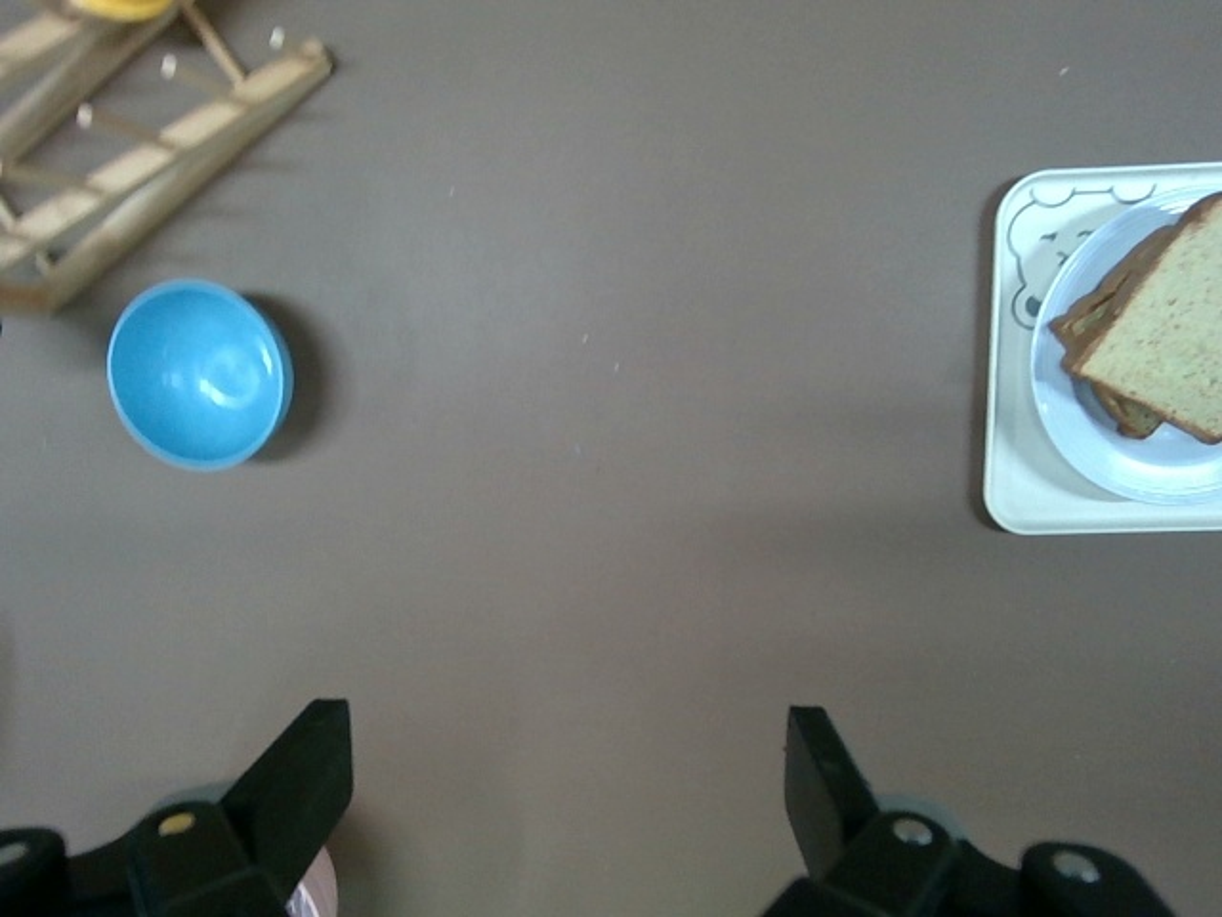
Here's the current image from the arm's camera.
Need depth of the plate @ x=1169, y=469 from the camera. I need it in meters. ~0.562 meters.
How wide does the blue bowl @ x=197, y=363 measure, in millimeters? ~137 millimeters.
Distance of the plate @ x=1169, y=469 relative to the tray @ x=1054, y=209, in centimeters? ~21.8 centimeters.
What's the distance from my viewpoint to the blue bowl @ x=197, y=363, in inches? ~22.8 inches.
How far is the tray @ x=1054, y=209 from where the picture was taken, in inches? ~21.3 inches.
